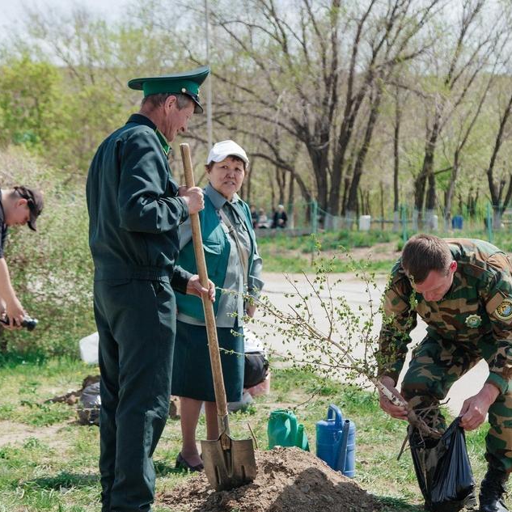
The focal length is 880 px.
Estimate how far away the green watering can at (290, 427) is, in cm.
516.8
